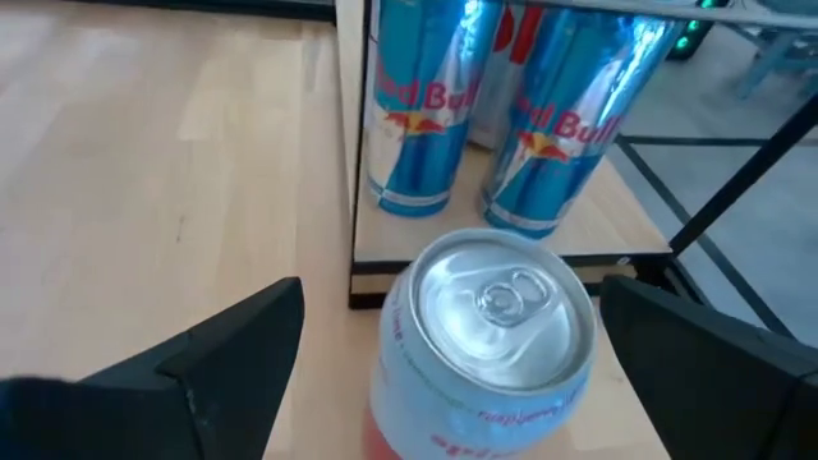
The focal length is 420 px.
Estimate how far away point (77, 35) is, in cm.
42.6
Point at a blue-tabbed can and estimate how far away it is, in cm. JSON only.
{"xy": [601, 50], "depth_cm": 15.5}
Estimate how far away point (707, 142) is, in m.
2.126
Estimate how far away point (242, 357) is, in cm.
7.6
